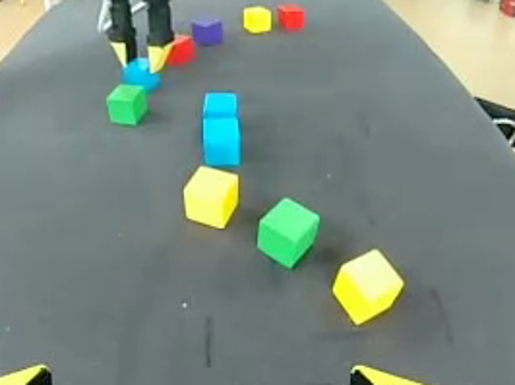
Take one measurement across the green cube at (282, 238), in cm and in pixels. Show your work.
Physical span ≈ 4.1 cm
Opposite edges: (270, 257), (303, 207)
Span in pixels = √((303 − 270)² + (257 − 207)²) = 60 px
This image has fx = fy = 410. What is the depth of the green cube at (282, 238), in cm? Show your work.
Distance from the camera = focal length × physical span ÷ span in pixels = 410 × 4.1 ÷ 60 = 28.0 cm
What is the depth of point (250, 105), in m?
0.419
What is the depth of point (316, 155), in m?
0.361
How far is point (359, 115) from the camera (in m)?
0.403
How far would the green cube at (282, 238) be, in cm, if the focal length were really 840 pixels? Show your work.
Distance from the camera = focal length × physical span ÷ span in pixels = 840 × 4.1 ÷ 60 = 57.4 cm
